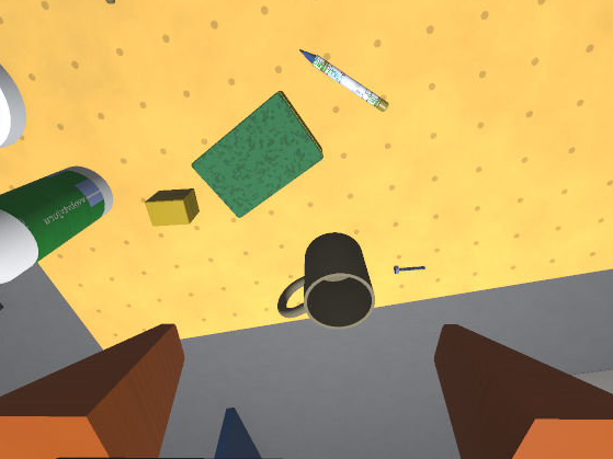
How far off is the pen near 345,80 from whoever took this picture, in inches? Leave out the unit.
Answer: 10.4
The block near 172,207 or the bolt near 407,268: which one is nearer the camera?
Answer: block
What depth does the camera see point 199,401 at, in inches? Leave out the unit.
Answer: 58.4
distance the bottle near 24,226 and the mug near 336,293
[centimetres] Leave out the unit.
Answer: 27.2
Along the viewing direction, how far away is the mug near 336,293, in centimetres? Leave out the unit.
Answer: 34.1
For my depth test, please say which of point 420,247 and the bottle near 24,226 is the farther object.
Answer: point 420,247
